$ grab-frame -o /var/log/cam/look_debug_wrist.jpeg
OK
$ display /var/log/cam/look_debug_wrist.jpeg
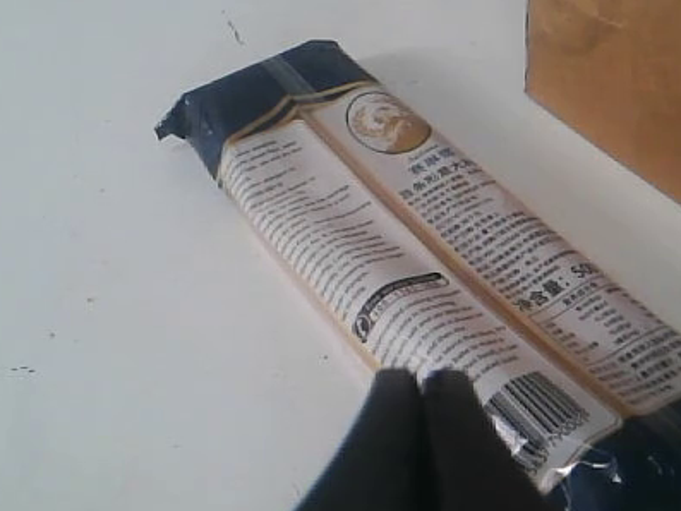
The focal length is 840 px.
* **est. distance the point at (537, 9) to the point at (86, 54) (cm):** 25.9
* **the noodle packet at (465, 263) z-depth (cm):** 27.9
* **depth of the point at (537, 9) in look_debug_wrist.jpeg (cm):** 33.8
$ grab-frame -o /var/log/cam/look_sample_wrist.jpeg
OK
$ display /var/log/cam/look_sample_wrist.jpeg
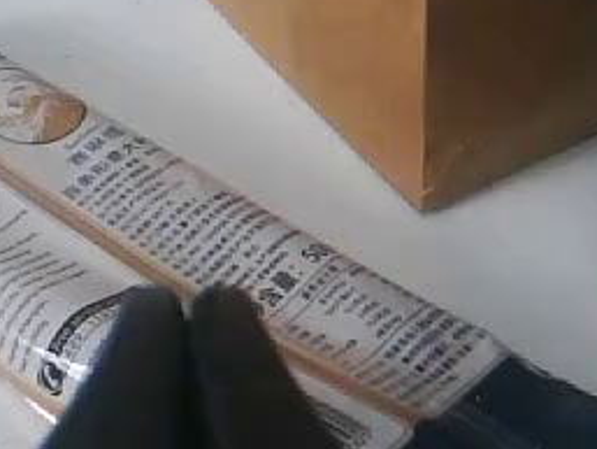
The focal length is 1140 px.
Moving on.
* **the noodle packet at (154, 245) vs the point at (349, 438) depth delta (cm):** 5.3
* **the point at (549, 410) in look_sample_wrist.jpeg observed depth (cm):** 26.9
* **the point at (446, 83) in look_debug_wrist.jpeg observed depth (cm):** 40.3
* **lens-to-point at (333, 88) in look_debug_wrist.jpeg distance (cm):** 36.6
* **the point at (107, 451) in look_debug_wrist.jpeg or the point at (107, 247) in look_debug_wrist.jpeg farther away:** point at (107, 247) in look_debug_wrist.jpeg
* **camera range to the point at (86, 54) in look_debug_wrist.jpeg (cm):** 47.5
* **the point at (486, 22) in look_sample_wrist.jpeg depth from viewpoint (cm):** 30.9
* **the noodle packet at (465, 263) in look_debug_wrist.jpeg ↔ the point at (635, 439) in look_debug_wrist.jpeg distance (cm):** 8.4
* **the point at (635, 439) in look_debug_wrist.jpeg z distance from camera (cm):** 21.8
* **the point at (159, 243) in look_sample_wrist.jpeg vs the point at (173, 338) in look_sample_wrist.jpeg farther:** point at (159, 243) in look_sample_wrist.jpeg
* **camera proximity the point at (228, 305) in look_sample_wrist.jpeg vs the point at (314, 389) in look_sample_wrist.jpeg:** point at (228, 305) in look_sample_wrist.jpeg
